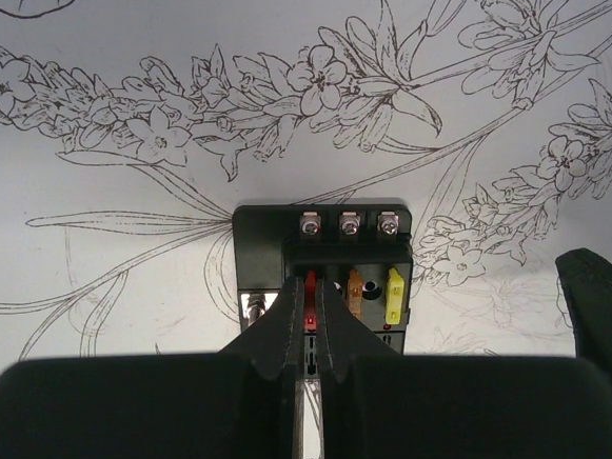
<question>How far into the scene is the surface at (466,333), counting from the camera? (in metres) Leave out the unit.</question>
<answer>0.190</answer>
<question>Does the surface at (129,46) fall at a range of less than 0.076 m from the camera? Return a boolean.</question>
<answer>false</answer>
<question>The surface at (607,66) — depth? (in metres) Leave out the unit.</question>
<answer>0.147</answer>
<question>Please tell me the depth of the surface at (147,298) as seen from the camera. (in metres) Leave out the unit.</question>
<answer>0.179</answer>
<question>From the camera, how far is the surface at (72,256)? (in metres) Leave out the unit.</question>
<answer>0.170</answer>
